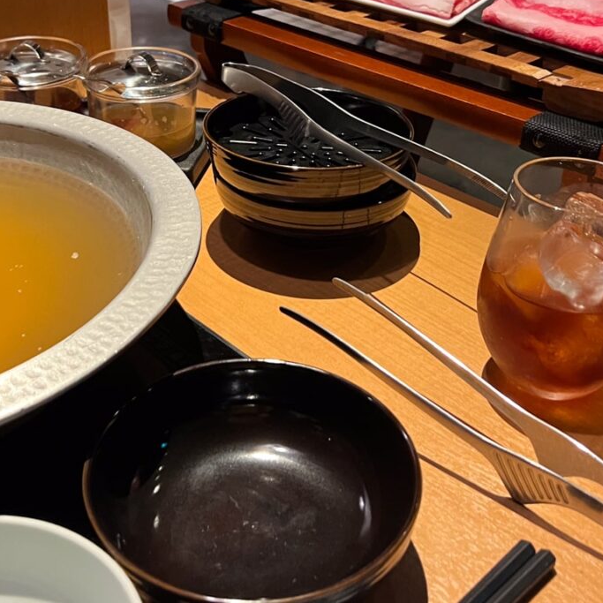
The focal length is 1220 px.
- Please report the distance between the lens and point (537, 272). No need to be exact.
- I'd say 62 centimeters.
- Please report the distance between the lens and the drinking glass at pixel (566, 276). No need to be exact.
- I'd say 61 centimeters.
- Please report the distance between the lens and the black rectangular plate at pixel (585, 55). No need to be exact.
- I'd say 92 centimeters.
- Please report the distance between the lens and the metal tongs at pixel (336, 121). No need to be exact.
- I'd say 78 centimeters.
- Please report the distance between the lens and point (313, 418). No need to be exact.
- I'd say 59 centimeters.
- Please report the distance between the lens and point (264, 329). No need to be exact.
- I'd say 68 centimeters.
